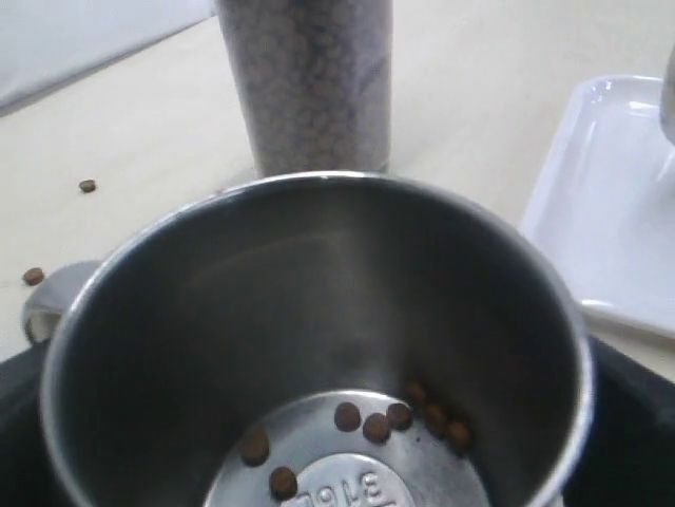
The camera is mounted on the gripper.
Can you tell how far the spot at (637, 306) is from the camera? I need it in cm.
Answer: Roughly 18.0 centimetres.
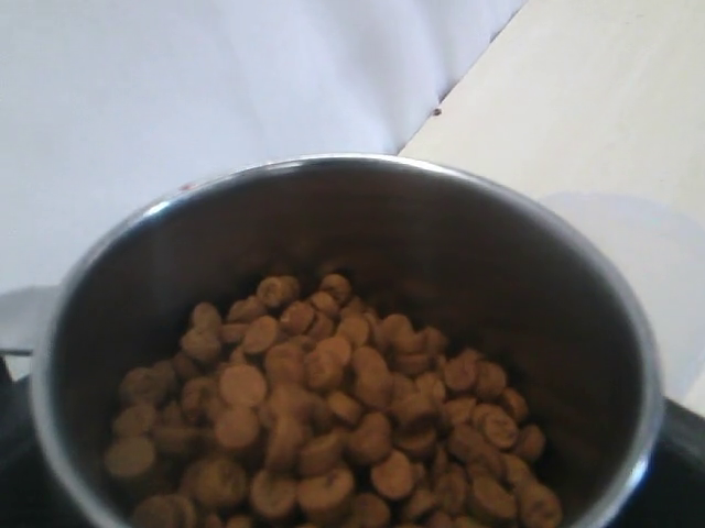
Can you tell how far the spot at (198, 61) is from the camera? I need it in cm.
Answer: Roughly 32.9 centimetres.
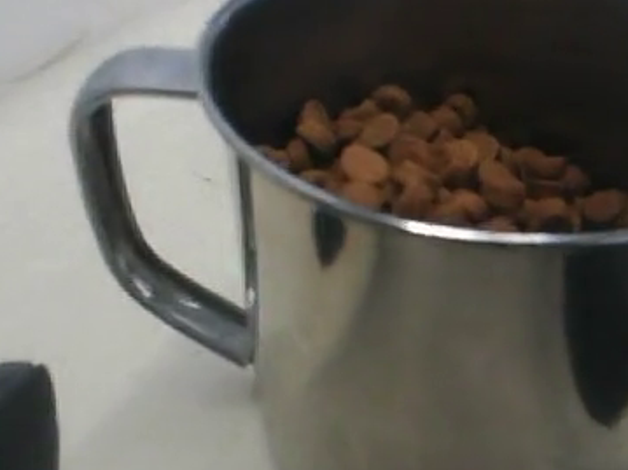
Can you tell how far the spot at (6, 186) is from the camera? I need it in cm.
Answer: Roughly 23.1 centimetres.
